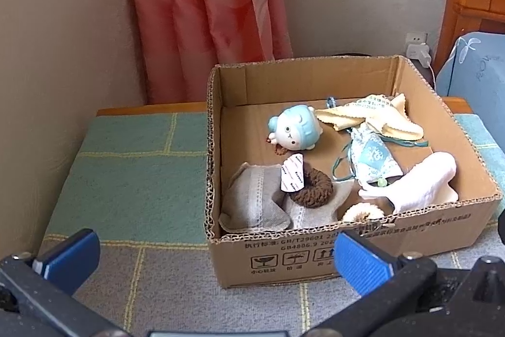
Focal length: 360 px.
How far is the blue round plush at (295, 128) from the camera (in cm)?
37.4
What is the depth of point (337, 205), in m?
0.29
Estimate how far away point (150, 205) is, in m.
0.36
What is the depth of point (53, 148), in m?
0.40
